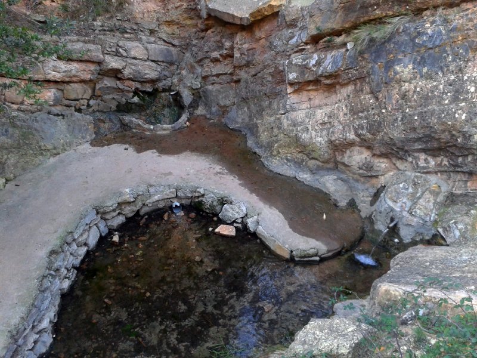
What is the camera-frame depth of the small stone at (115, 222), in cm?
604.3
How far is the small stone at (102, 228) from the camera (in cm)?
585.9
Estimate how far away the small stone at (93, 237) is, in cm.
562.9
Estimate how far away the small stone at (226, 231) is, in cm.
589.8
